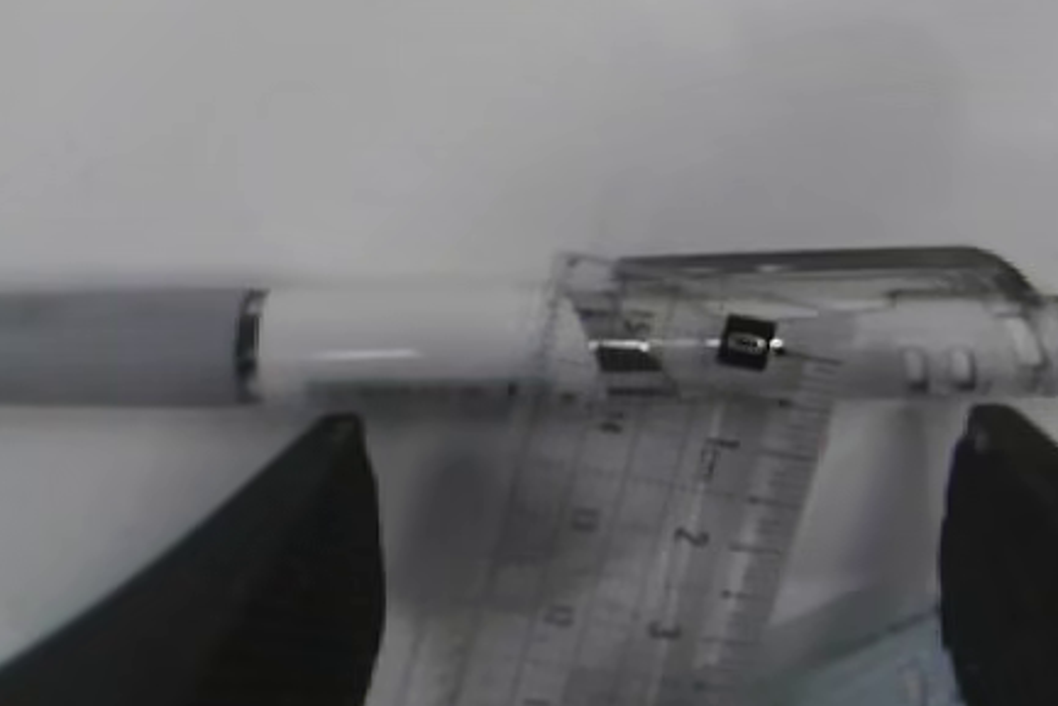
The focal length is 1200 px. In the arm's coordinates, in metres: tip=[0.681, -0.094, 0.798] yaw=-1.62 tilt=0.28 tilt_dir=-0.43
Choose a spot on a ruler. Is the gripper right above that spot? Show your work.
Ruler: at (570, 690)
Spot straight below the gripper: (657, 443)
Error right in the image ~ -0.010 m
Error up in the image ~ -0.025 m
Image right, in the arm's axes = (cos(yaw), sin(yaw)) = (cos(-1.62), sin(-1.62)) = (-0.049, -0.999)
Image up, in the arm's axes = (-sin(yaw), cos(yaw)) = (0.999, -0.049)
Move = error right * image right + error up * image up = -0.010 * (-0.049, -0.999) + (-0.025) * (0.999, -0.049) = (-0.024, 0.011) m
Goal = tip + move = (0.681, -0.094) + (-0.024, 0.011) = (0.657, -0.083) m
Distance to move = sqrt((-0.024)**2 + 0.011**2) = 0.026 m
Lined up (within 0.02 m)? 0.026 >= 0.02, so no
